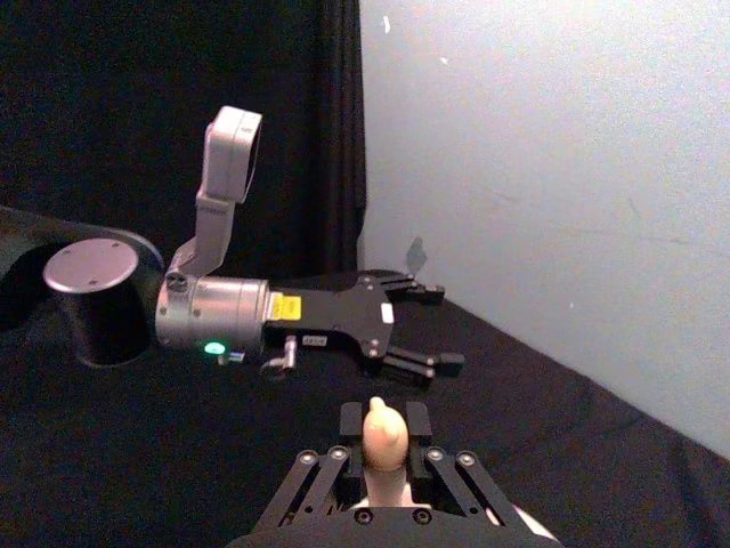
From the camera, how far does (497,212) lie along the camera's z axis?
62.9cm

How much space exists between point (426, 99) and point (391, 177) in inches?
6.71

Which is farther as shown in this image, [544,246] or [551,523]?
[544,246]

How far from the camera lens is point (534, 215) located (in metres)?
0.572

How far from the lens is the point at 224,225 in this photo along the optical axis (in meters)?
0.278

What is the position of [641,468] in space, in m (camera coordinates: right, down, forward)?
(0.239, 0.167, 0.381)

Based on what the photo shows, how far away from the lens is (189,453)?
38.3cm

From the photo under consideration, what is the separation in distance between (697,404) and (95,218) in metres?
0.904

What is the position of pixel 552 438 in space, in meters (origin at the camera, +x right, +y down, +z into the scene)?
(0.177, 0.154, 0.416)

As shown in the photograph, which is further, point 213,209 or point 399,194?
point 399,194

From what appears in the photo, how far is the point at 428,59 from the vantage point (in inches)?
28.34

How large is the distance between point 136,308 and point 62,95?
61.3cm

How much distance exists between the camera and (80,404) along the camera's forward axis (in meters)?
0.439

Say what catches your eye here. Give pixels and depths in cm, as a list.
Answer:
- small yellow sticker [285,308]: 34.1 cm

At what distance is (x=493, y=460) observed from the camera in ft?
1.274

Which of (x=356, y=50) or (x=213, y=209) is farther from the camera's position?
(x=356, y=50)

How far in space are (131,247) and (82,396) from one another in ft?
0.714

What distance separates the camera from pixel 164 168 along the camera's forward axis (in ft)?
2.694
